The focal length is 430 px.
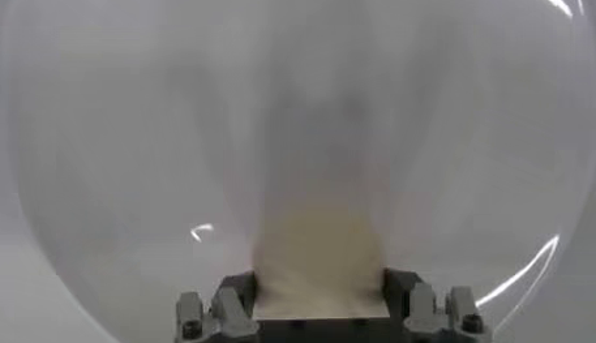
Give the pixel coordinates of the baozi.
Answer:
[320, 256]

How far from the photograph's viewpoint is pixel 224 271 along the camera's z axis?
246 millimetres

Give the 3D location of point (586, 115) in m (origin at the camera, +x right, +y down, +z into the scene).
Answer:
(0.163, -0.032, 0.239)

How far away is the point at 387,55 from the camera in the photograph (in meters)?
0.246

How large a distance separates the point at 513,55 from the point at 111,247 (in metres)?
0.250

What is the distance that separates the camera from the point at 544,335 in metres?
0.266

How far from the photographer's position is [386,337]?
0.514ft

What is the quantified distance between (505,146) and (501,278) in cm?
8.0

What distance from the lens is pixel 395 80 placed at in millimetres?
248

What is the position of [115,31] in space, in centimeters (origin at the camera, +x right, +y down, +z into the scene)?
(-9.6, -7.3, 23.0)

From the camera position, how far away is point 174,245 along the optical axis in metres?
0.242

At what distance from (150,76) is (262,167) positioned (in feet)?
0.256

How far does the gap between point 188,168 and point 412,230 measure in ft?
0.444

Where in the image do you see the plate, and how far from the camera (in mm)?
[138,138], 237 mm

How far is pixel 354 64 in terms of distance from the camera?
0.807 ft

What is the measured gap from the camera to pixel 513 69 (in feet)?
0.806
